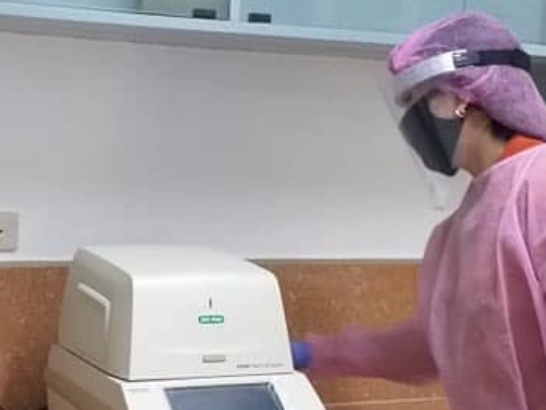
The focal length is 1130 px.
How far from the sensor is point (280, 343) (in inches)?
74.0

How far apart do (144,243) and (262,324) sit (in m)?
0.53

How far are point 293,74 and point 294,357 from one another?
646mm

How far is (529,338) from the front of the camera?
1.75 metres

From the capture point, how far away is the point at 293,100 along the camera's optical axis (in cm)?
248

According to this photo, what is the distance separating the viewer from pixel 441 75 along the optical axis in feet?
6.02

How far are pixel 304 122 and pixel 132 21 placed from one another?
2.14ft

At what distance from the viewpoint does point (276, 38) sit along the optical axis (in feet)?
6.89

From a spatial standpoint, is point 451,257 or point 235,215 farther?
point 235,215

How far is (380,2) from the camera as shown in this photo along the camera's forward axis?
2246mm

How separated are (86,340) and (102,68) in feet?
2.09

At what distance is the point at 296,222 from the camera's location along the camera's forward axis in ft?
8.19

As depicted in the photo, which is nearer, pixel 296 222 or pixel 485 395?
pixel 485 395

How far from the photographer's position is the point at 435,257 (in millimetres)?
1946

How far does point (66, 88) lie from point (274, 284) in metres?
0.64

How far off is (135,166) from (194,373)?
65 centimetres

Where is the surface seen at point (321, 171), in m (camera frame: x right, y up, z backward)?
(0.10, 0.07, -2.53)

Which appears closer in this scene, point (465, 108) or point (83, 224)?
point (465, 108)

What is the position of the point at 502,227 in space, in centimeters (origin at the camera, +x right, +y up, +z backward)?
(34, -4, -176)

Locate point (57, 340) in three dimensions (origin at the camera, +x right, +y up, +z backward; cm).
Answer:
(-41, -26, -212)

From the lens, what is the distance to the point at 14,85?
2.18 metres
